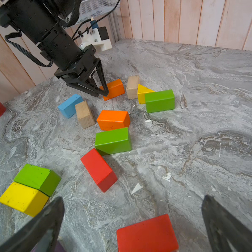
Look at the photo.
To be level with the red brick near column 147, row 233, the gripper must still advance 0.021 m.
The side offset from the fingertips to the red brick near column 147, row 233 works out to 0.013 m to the right.
